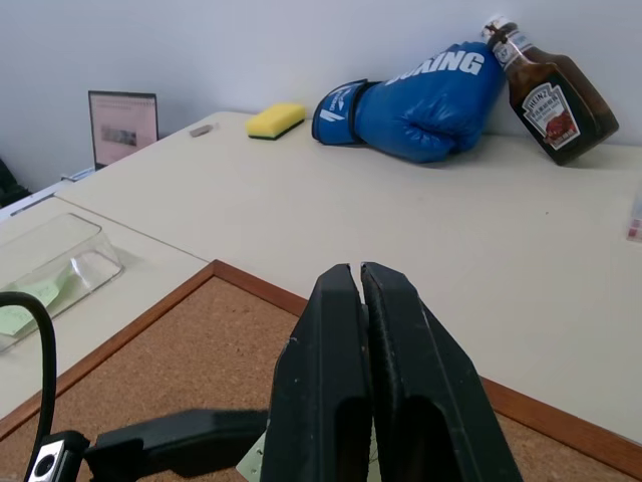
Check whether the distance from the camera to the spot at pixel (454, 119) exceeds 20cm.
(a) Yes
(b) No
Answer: (a)
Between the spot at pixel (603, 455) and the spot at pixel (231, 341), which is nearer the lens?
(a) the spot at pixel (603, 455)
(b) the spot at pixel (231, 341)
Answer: (a)
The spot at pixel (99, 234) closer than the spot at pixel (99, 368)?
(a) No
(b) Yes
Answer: (a)
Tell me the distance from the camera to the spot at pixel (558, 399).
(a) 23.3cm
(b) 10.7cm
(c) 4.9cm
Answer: (a)
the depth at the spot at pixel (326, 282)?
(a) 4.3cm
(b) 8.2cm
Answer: (b)
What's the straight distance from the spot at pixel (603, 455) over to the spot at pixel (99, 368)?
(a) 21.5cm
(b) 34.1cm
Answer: (b)
